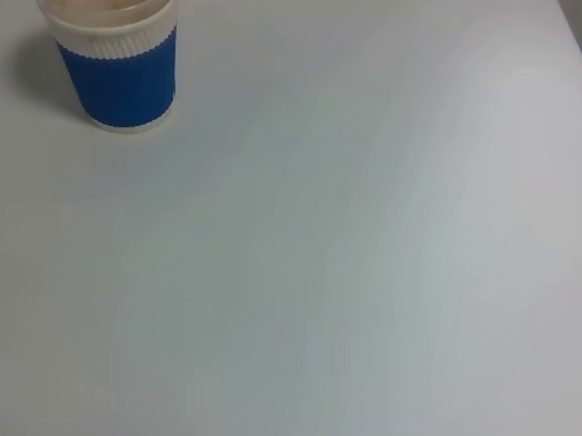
the point at (388, 272) vs the point at (484, 96) nearer camera = the point at (388, 272)
the point at (106, 211) depth value = 42.2 cm
the blue-sleeved cup located at (112, 38) distance from lens = 39.9 cm
